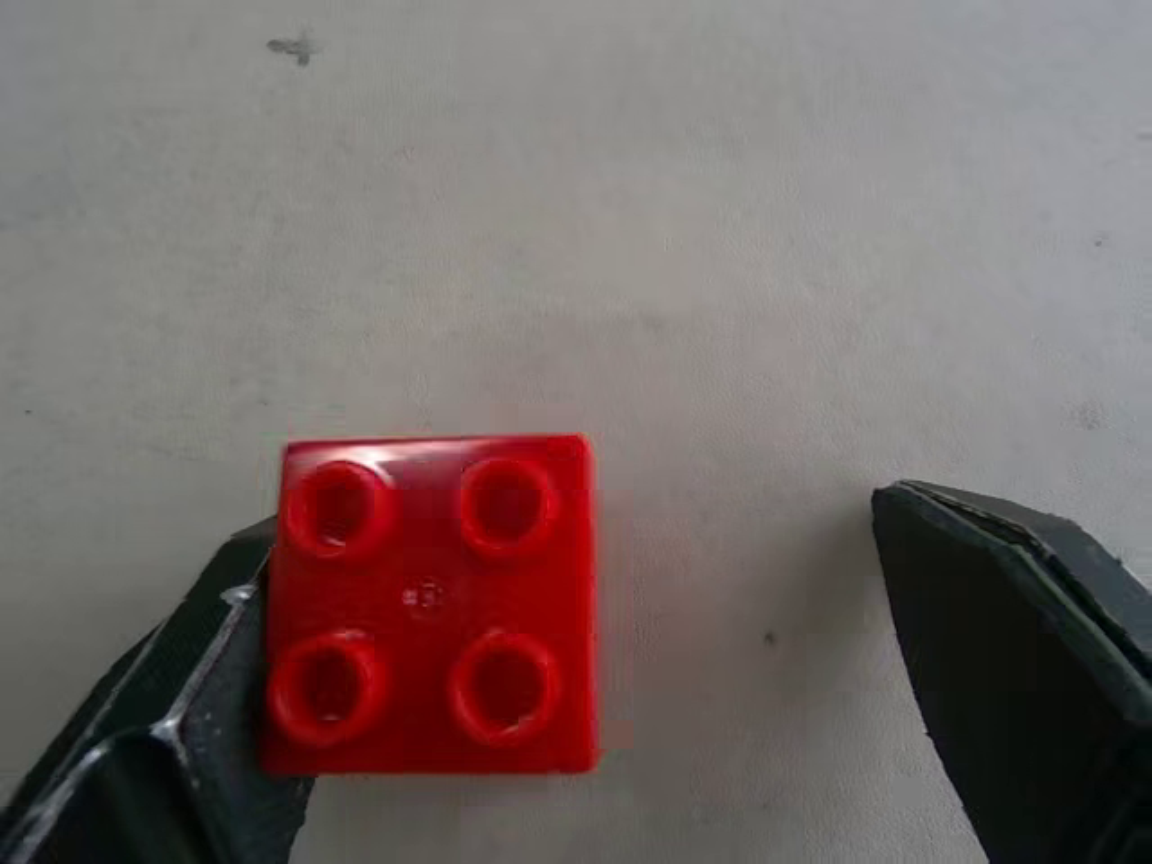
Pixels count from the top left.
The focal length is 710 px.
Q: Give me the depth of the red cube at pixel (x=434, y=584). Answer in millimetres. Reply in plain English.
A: The distance from the camera to the red cube at pixel (x=434, y=584) is 72 mm.
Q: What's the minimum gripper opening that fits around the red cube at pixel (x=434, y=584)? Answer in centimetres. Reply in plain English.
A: The red cube at pixel (x=434, y=584) is roughly 3.2 cm across.
